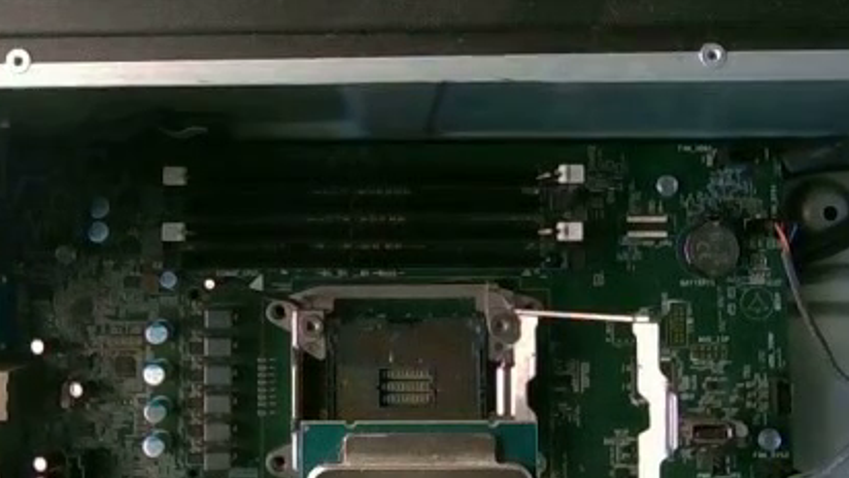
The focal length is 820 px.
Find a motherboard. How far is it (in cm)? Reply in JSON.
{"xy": [192, 297], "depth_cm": 30.5}
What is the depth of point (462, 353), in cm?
30.0
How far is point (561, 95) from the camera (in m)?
0.236
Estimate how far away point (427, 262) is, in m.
0.304
